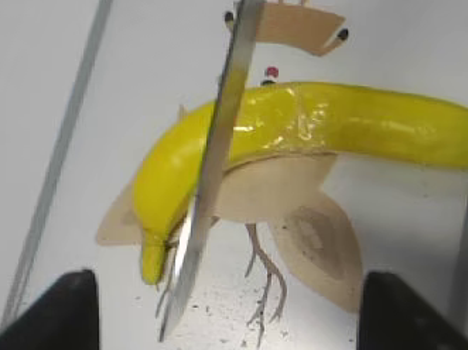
Q1. Please tell me the depth of the blade seen at [190, 258] as seen from the camera. In cm, please. Number only.
A1. 34.5

Q2. If I wanted my jaws lined up with the banana seen at [284, 117], how far would I slide sideways in cm? Number only. Count right as positive.
A2. 2.9

Q3. Give the horizontal offset in the image from the fingertips to the blade seen at [190, 258]. In cm, please. Number only. Positive means right.
A3. -1.6

Q4. How far forward of the tool tip is the banana seen at [284, 117], along the tool axis in cm? Number only.
A4. 20.2

